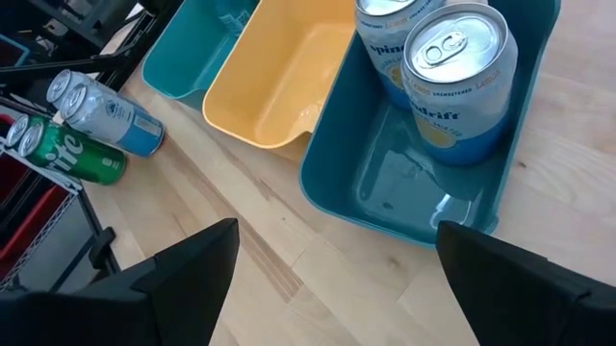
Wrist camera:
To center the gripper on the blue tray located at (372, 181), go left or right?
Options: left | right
right
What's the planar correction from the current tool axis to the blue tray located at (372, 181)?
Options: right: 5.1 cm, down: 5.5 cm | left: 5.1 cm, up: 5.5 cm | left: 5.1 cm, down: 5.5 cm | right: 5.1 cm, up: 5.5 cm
right: 5.1 cm, down: 5.5 cm
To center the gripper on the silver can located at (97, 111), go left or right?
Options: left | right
left
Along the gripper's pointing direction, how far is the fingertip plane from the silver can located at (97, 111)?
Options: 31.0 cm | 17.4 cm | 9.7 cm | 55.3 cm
31.0 cm
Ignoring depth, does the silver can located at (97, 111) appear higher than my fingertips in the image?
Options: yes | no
yes
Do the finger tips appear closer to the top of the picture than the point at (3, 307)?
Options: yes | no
yes
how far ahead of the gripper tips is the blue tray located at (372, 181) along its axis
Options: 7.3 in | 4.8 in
7.3 in
